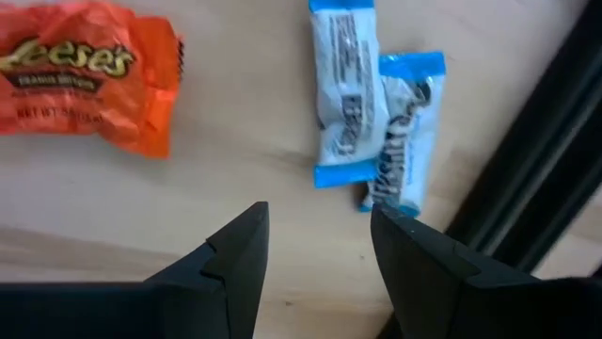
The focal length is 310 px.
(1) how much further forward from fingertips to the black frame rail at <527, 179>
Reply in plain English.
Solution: About 2.6 inches.
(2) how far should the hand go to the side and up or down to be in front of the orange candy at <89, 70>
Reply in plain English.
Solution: Correction is 3.3 inches left and 2.0 inches up.
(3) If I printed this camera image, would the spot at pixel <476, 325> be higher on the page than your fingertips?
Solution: No.
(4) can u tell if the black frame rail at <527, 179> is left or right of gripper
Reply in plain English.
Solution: Right.
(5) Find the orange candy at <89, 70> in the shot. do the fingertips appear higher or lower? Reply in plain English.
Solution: In the shot, the fingertips appear lower than the orange candy at <89, 70>.
